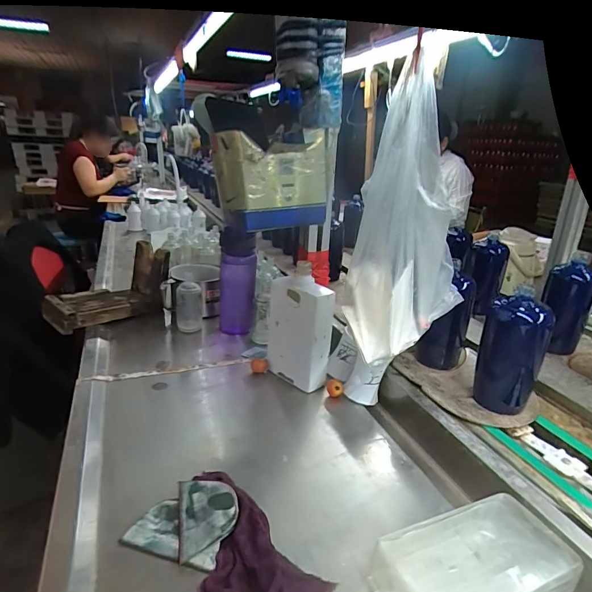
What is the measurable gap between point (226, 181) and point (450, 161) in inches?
68.26

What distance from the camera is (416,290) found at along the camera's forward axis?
51.6cm

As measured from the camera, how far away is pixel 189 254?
1.154 meters

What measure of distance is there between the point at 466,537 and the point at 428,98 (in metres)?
0.441

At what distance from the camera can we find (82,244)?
2.588 m

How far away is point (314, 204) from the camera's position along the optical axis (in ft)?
1.975

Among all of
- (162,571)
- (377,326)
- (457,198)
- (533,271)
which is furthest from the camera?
(457,198)

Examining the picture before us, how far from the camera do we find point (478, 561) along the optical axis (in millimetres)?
348

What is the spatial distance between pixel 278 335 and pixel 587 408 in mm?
481

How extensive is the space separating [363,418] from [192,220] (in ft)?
4.177

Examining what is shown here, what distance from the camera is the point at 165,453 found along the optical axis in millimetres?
629

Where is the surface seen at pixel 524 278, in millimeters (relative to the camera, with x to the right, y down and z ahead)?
(633, -50, 1094)

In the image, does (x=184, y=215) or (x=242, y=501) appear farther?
(x=184, y=215)

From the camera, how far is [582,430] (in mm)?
569

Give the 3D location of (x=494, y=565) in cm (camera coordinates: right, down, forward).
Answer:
(17.4, 23.6, 34.7)

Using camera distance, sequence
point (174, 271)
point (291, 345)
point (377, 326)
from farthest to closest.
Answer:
point (174, 271) → point (291, 345) → point (377, 326)

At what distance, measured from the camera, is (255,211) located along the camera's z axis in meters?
0.570

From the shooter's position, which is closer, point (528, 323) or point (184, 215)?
point (528, 323)

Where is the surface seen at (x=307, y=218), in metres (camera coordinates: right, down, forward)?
(0.018, -0.120, 0.610)

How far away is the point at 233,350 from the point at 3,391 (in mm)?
746

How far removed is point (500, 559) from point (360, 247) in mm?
329

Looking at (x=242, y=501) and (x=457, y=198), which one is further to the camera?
(x=457, y=198)

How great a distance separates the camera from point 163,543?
0.385 metres
